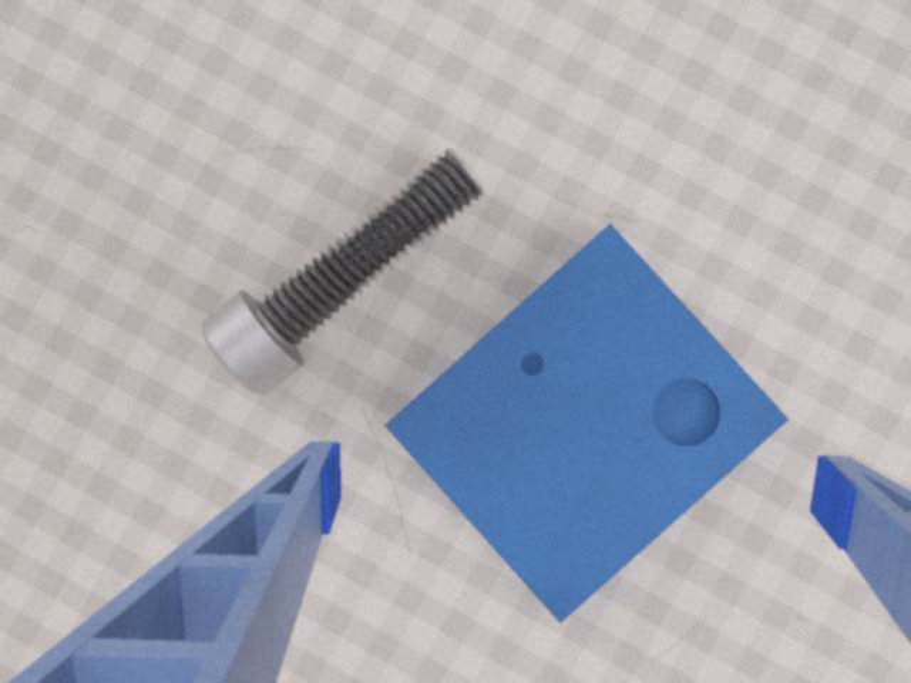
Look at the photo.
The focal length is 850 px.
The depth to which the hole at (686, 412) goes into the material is 0.4 centimetres.
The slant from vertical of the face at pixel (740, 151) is 90°.
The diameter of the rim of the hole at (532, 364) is 0.6 centimetres.
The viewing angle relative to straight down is 2°.
